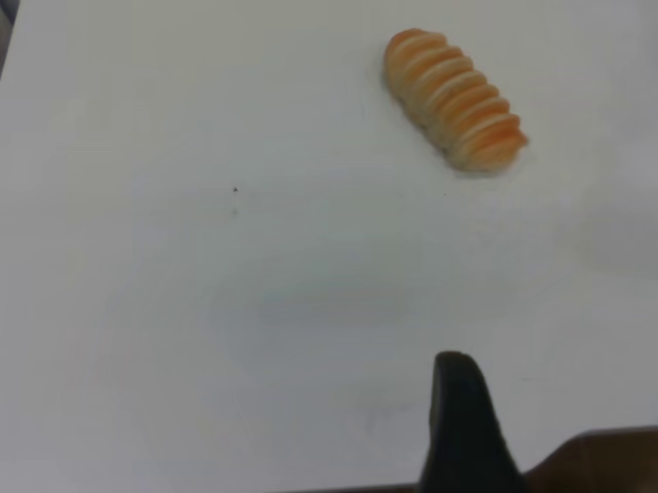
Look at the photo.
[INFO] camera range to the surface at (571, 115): 48.8 centimeters
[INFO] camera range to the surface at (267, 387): 38.6 centimeters
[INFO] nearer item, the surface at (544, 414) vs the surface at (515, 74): the surface at (544, 414)
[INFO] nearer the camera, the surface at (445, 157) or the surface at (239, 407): the surface at (239, 407)
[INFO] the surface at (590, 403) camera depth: 37.2 centimeters
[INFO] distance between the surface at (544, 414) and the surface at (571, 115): 24.0 centimeters
